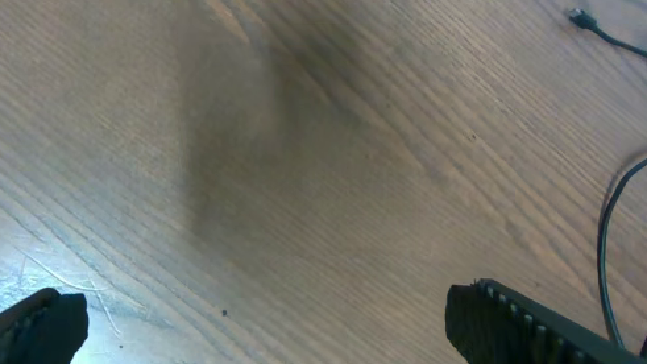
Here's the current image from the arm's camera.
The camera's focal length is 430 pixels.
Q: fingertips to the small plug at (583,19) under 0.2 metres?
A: No
